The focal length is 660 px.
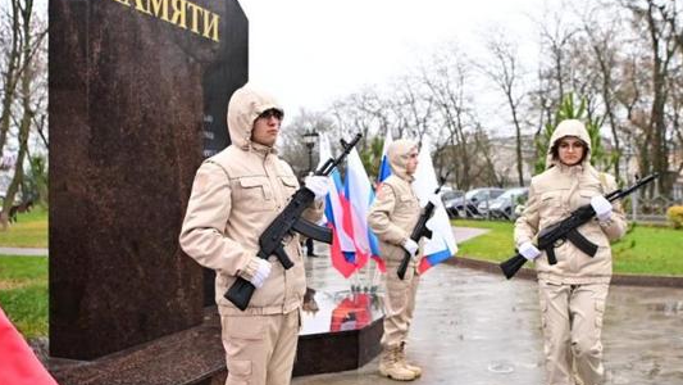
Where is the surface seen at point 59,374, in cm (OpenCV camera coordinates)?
(-208, 134, 497)

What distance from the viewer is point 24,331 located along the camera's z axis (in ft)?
24.2

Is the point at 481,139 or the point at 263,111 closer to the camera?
the point at 263,111

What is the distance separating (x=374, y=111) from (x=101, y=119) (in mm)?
50888

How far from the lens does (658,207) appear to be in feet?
109

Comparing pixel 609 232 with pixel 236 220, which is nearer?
pixel 236 220

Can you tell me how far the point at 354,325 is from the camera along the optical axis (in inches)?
254

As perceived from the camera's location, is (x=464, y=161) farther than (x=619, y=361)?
Yes

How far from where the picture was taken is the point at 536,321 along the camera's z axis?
8.74m

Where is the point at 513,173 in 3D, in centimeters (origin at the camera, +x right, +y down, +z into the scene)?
(1940, -209, 7390)

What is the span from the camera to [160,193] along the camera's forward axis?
242 inches

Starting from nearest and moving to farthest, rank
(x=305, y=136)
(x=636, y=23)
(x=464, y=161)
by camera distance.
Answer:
(x=305, y=136) < (x=636, y=23) < (x=464, y=161)

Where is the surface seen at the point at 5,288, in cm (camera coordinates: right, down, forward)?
(-563, 161, 1137)

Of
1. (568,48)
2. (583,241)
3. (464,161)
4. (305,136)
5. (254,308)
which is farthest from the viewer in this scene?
(464,161)

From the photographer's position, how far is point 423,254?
263 inches

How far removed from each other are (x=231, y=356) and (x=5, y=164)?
24.5 meters

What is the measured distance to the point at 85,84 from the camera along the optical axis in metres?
5.45

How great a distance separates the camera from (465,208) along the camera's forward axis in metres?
37.0

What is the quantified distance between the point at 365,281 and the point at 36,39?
46.9 ft

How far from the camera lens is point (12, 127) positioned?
26.9 meters

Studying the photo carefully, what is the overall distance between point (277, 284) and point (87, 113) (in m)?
2.81

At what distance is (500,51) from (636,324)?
125 feet

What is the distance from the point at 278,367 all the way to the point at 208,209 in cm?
97
